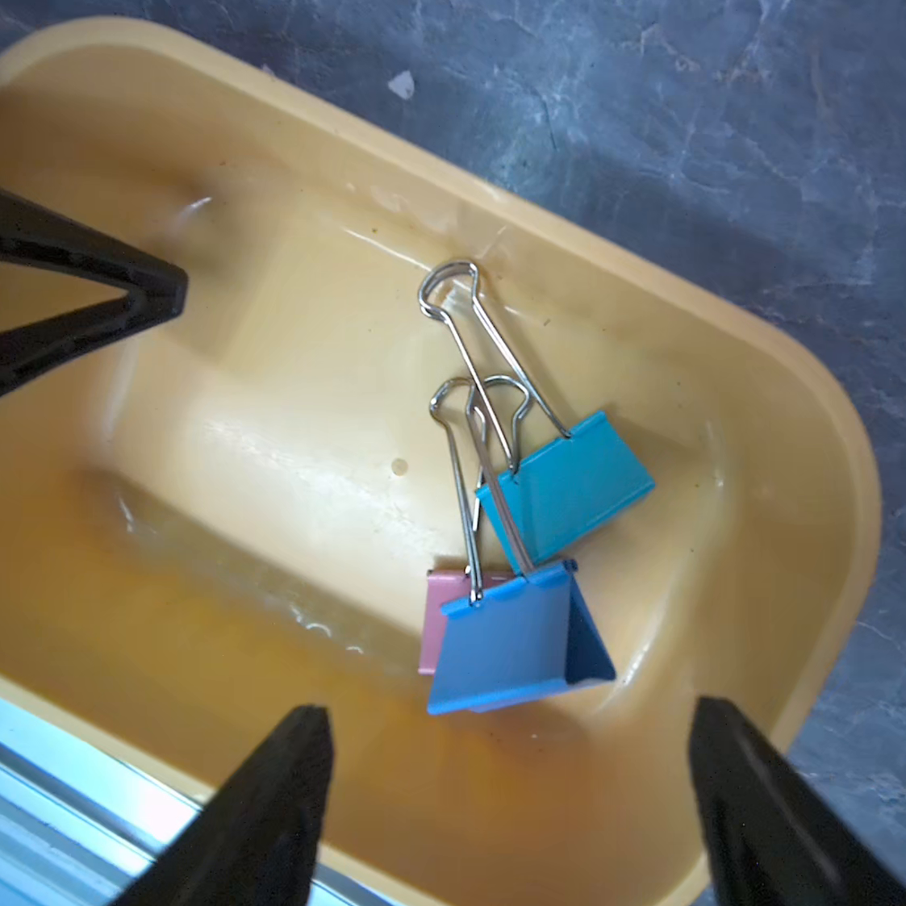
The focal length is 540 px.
Query: Tell me whether the blue binder clip near [580, 479] is left or right of the end effector.
Result: Right
Query: Measured only along the gripper's pointing direction, how far away from the fingertips is the blue binder clip near [580, 479]?
Result: 9.5 centimetres
